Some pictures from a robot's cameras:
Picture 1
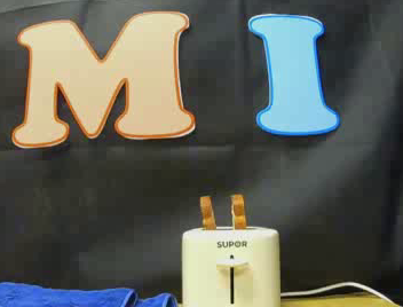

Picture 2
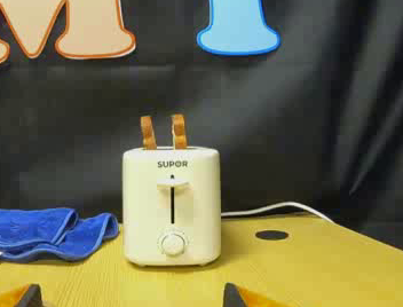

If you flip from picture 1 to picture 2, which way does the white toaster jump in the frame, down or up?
up
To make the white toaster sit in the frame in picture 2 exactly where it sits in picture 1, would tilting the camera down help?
no
